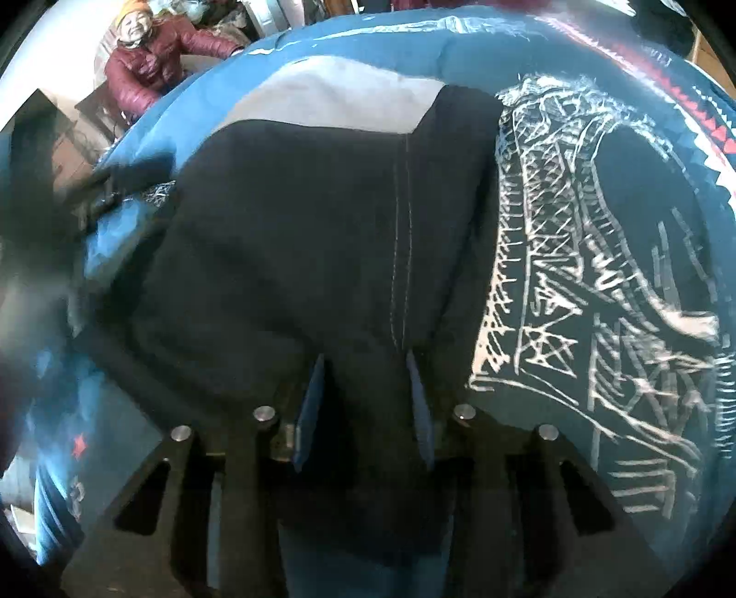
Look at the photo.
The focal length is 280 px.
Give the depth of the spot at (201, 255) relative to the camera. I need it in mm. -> About 151 mm from the camera.
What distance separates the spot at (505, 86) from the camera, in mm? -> Depth: 195 mm.
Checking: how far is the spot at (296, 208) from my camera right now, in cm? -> Roughly 15.3 cm from the viewpoint.
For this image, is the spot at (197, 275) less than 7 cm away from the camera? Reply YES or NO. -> NO
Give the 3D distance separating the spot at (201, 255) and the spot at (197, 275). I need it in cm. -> About 1.3 cm.
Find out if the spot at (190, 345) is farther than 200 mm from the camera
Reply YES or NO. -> NO
